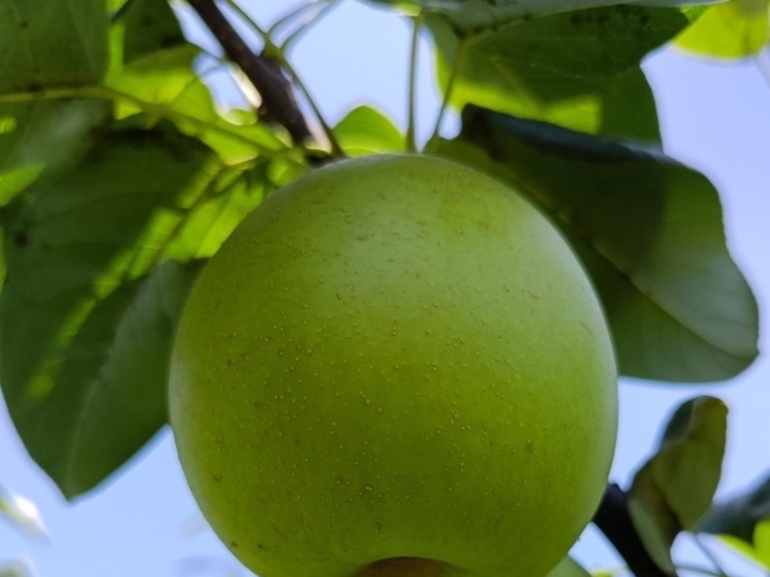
[request] Depth to the green pear @ 395,390, please. Give it in cm. Answer in JSON.
[reply] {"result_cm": 21.4}
